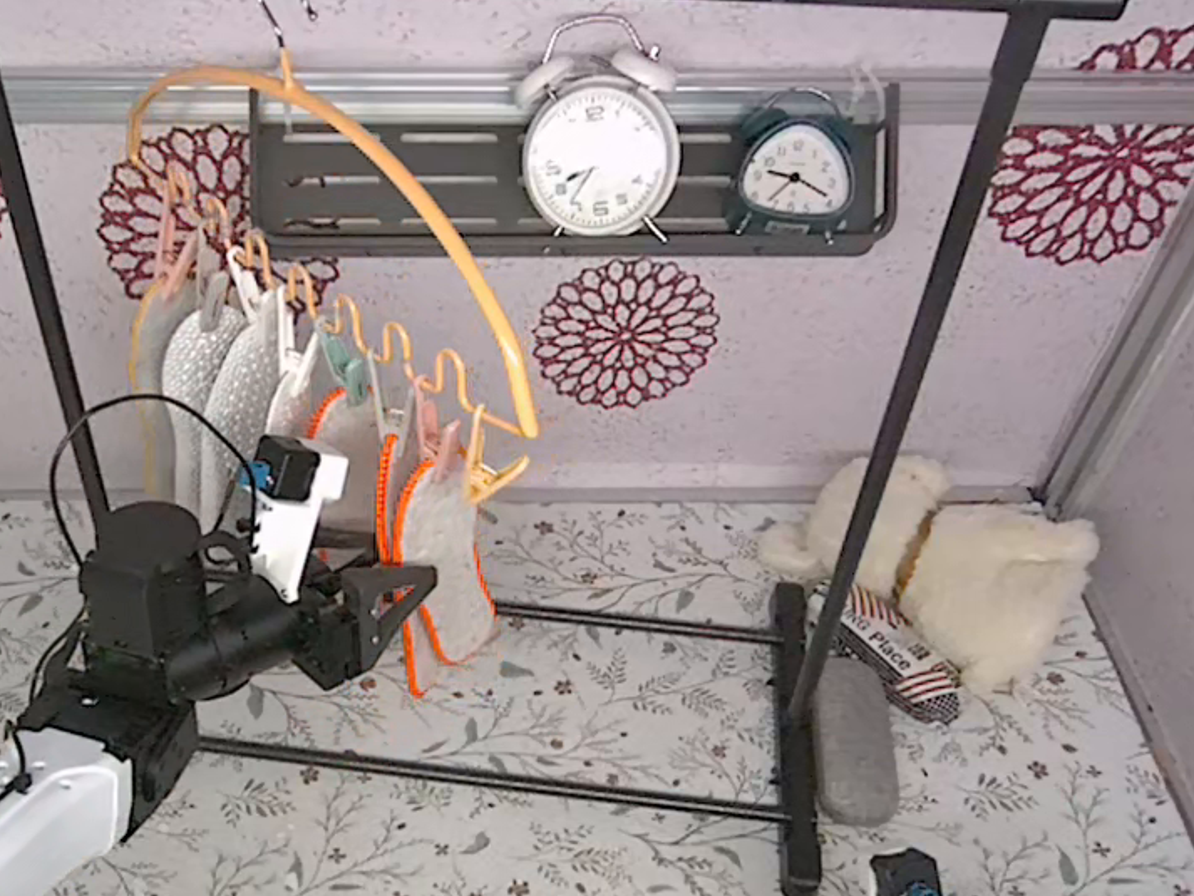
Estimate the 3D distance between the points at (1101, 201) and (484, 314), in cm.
69.8
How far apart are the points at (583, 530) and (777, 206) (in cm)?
38.7
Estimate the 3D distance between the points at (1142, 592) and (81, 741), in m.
0.982
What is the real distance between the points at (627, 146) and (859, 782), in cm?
52.3
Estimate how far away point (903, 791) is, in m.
1.024
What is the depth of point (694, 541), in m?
1.209
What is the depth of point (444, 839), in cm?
99.9
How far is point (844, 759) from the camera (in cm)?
101.2
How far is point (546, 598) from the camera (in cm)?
116.8
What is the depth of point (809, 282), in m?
1.109
